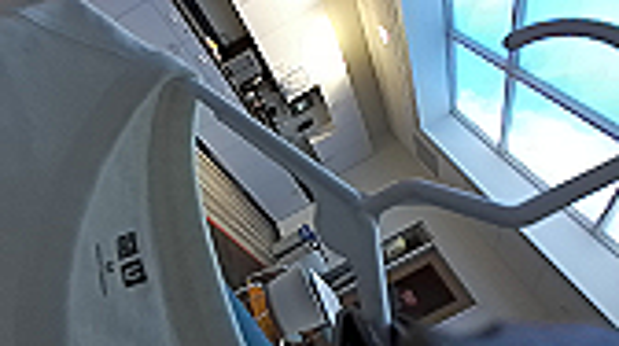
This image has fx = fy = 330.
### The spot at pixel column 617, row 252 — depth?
Approx. 3403 mm.

